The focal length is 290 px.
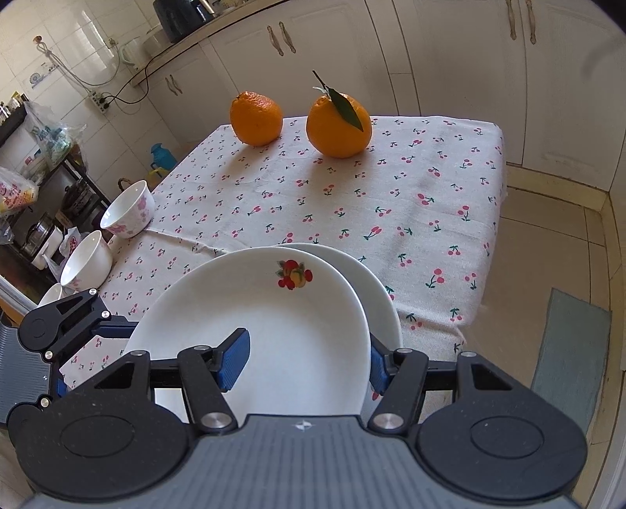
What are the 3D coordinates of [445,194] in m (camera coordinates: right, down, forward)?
(0.138, -0.072, 0.254)

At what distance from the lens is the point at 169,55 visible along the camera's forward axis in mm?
1095

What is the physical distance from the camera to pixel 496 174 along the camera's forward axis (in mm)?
248

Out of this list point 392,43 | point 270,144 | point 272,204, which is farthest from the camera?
point 392,43

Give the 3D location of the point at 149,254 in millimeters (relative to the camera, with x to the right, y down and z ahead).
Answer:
(-223, -22, 380)

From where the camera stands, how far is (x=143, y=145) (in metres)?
1.634

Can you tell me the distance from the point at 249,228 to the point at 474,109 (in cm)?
87.0

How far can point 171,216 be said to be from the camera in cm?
41.7

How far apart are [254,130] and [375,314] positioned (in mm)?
367

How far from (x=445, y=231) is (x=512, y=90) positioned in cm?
79.2

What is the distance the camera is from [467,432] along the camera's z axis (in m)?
0.047

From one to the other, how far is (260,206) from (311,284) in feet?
0.665

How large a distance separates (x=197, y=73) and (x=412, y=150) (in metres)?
1.392

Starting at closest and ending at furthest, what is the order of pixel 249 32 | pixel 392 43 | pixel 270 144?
pixel 270 144 < pixel 392 43 < pixel 249 32

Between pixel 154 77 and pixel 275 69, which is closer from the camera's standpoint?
pixel 275 69

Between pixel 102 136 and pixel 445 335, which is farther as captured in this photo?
pixel 102 136

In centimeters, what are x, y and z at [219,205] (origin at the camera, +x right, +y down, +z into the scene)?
(-11.4, -8.7, 38.0)

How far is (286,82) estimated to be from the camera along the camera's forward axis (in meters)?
1.034

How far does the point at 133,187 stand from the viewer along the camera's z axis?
44.5cm

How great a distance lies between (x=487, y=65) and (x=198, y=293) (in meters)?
0.943

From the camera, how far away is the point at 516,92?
575 mm

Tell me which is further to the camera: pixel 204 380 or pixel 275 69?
pixel 275 69

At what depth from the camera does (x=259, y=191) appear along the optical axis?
1.186ft
